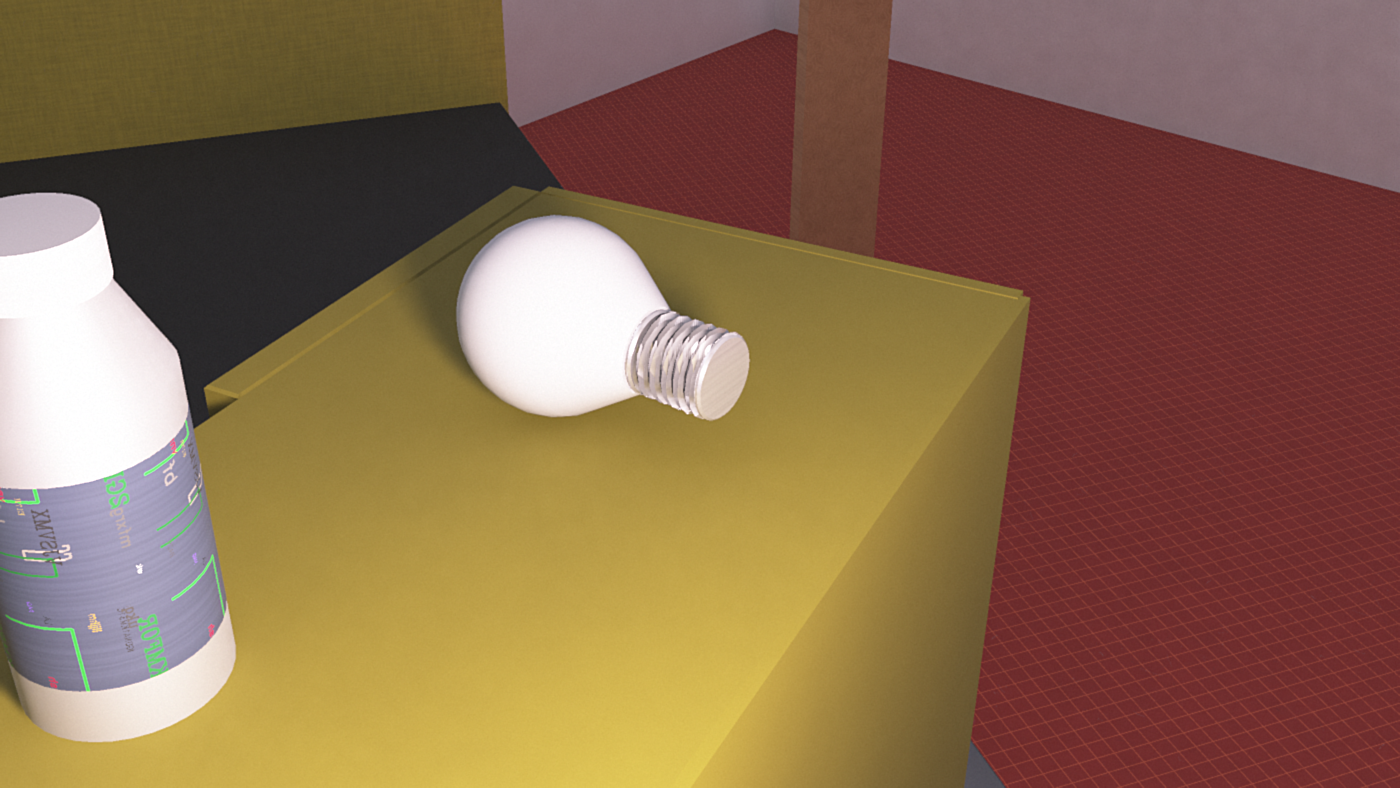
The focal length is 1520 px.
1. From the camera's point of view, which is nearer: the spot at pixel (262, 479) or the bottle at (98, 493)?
the bottle at (98, 493)
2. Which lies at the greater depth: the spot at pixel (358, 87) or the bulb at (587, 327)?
the spot at pixel (358, 87)
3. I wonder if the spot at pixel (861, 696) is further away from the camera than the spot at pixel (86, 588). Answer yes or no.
yes
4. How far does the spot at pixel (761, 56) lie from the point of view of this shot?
around 4360 millimetres
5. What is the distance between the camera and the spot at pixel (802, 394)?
around 470 millimetres
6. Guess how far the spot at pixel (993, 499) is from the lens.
around 553 millimetres
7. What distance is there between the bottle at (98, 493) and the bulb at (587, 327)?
around 149 millimetres
